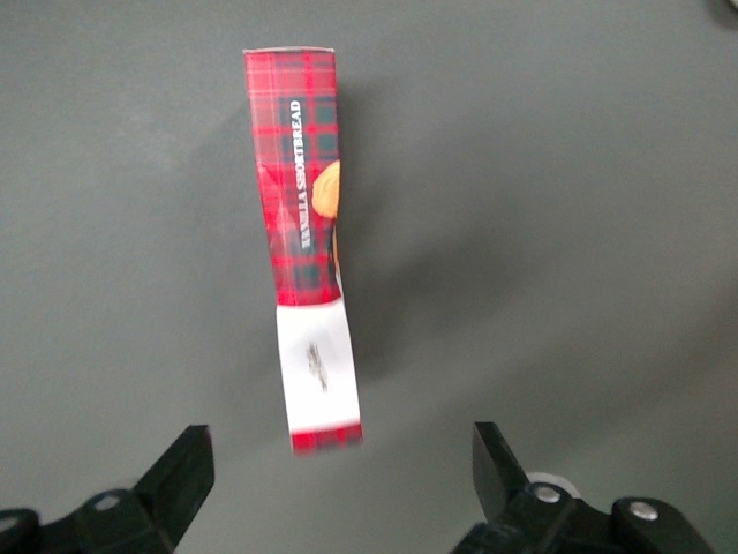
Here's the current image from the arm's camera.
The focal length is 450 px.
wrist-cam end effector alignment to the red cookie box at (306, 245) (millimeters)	left: 21 and up: 60
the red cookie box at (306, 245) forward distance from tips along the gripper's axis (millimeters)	76
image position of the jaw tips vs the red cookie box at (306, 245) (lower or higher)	lower
